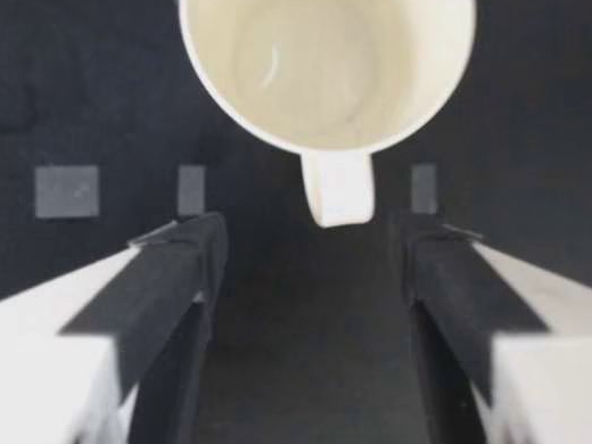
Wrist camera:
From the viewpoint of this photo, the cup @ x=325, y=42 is 28 centimetres away.
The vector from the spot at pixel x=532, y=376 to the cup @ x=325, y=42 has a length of 23 centimetres.
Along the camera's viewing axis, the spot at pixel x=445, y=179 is 29 centimetres out.
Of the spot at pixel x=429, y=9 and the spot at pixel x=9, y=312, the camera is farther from the spot at pixel x=429, y=9.
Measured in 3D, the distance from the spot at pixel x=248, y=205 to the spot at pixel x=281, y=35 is 7 centimetres.
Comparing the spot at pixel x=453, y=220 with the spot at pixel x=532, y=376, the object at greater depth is the spot at pixel x=453, y=220.
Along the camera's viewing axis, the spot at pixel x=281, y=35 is 28 centimetres out.
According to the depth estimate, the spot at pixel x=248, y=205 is 28 centimetres from the camera.
